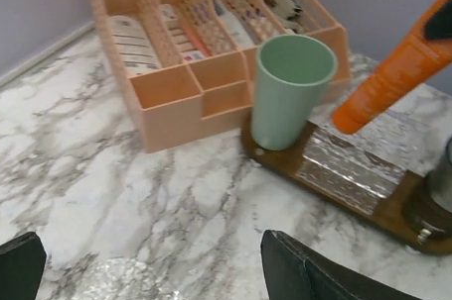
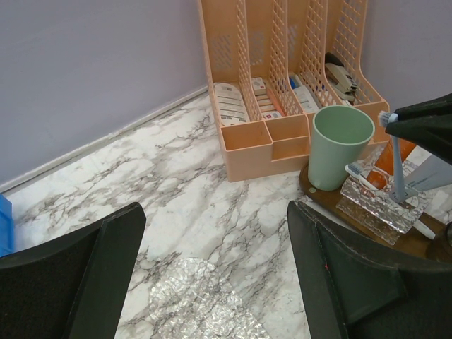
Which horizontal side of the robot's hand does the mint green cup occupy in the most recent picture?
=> Right
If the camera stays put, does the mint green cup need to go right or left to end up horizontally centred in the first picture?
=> Left
